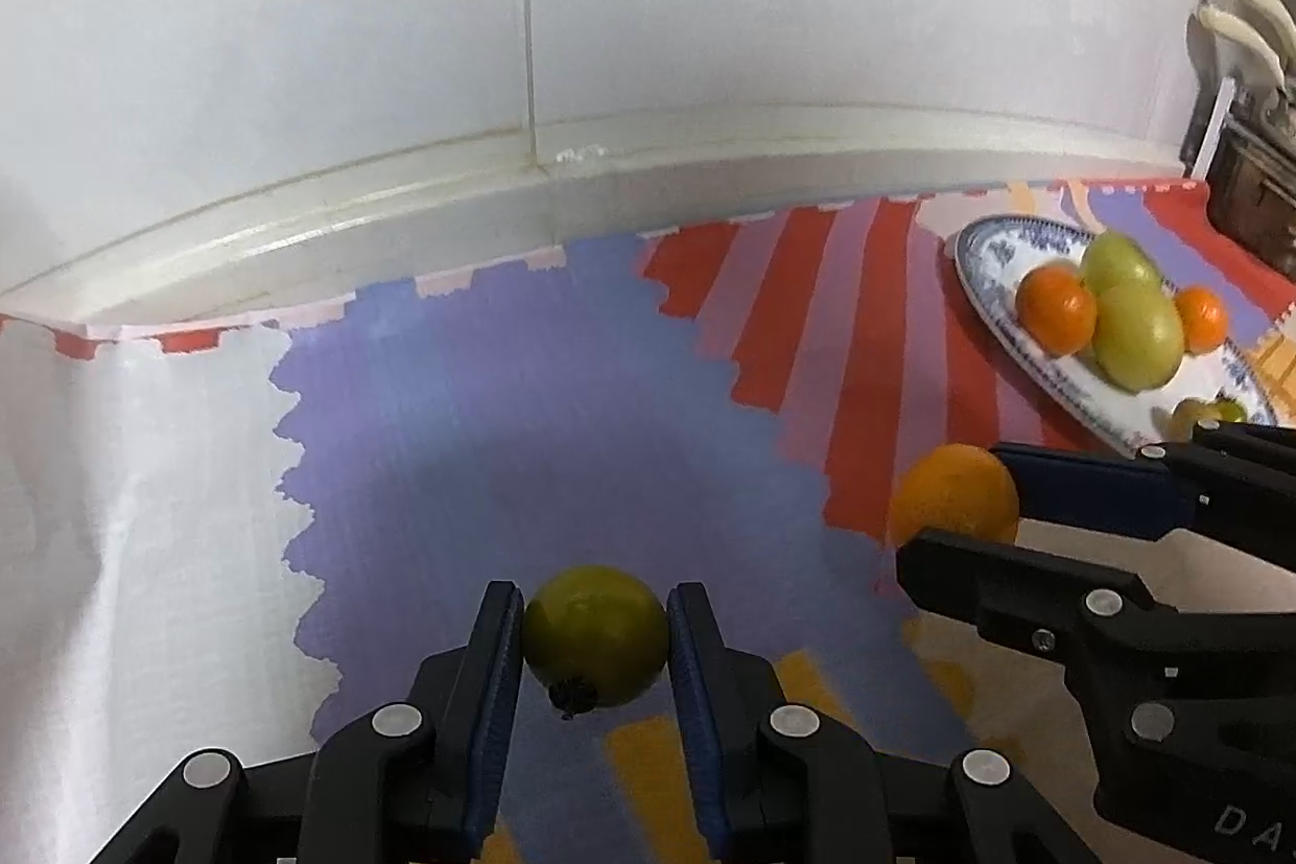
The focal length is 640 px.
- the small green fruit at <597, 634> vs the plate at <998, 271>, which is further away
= plate
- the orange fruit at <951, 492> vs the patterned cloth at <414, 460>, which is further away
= patterned cloth
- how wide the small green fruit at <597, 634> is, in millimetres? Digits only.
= 27
